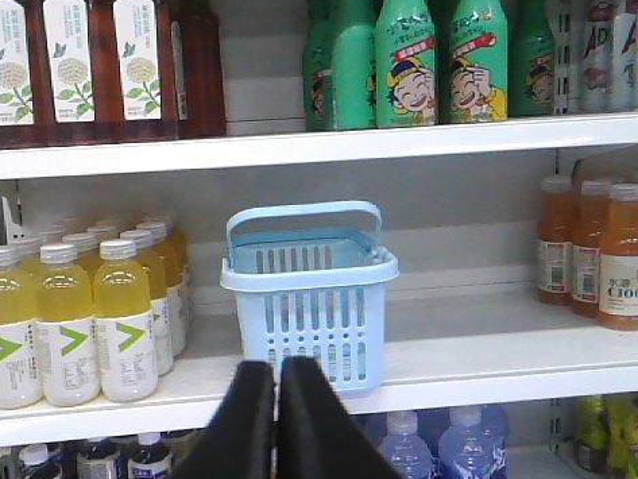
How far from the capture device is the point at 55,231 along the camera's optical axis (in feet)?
2.94

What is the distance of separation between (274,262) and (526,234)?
454 mm

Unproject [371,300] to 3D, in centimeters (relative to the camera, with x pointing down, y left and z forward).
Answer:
(6.6, -5.7, 72.5)

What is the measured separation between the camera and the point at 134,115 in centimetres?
73.7

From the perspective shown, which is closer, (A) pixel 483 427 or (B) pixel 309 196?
(A) pixel 483 427

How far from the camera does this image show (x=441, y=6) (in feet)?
2.72

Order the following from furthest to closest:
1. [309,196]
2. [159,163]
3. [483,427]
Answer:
[309,196]
[483,427]
[159,163]

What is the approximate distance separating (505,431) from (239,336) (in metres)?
0.40

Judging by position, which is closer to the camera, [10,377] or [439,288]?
[10,377]

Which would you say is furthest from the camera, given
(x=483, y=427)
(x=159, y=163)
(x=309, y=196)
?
(x=309, y=196)

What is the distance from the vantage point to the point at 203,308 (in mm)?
1084

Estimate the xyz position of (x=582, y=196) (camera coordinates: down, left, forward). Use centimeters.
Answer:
(-6.2, -37.8, 99.2)

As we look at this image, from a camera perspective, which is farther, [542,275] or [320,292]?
[542,275]

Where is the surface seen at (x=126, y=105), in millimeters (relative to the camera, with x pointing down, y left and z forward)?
(-149, 216, 733)

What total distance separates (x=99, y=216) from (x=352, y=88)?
0.49m

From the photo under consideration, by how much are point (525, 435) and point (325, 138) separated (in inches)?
29.89

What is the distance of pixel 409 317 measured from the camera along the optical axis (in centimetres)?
103.2

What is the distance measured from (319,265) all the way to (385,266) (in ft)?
0.85

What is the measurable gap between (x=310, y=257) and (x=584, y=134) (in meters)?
0.39

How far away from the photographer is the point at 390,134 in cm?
72.9

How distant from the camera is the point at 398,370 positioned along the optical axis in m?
0.83

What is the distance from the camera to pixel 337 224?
1.10m

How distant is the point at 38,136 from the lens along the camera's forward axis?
72.7cm
